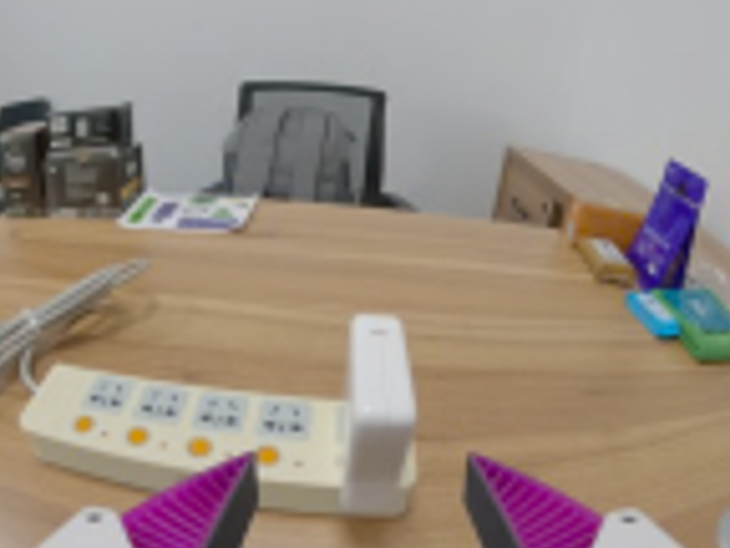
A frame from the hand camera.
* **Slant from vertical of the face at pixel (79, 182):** 4 degrees
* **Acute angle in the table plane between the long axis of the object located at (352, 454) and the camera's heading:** 90 degrees
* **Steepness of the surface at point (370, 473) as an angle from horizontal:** 87 degrees
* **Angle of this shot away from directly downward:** 61 degrees
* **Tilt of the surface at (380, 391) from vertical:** 89 degrees
